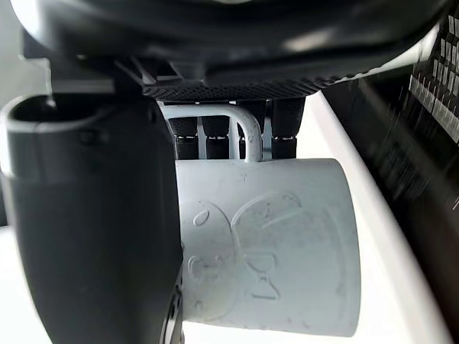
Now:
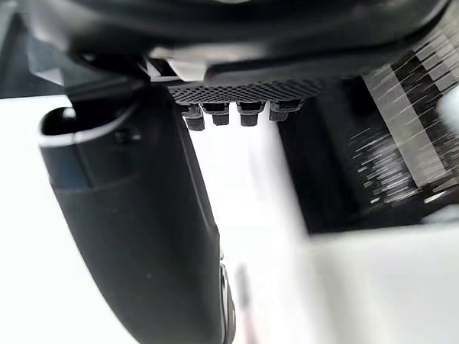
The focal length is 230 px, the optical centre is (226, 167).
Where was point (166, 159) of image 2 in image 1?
on the gripper
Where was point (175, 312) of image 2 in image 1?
on the gripper
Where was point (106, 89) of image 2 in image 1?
on the gripper
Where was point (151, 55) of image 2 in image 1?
on the gripper
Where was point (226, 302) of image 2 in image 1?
on the gripper
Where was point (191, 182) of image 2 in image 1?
on the gripper
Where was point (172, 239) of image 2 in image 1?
on the gripper
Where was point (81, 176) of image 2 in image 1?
on the gripper
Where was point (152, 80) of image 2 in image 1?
on the gripper
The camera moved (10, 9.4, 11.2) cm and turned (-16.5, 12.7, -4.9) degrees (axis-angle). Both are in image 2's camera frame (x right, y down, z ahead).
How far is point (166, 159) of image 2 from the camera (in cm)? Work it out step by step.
In image 1: it moves with the camera, so can't triangulate
Depth ≈ 5.6 cm
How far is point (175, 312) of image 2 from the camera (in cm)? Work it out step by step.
In image 1: it moves with the camera, so can't triangulate
Depth ≈ 7.0 cm
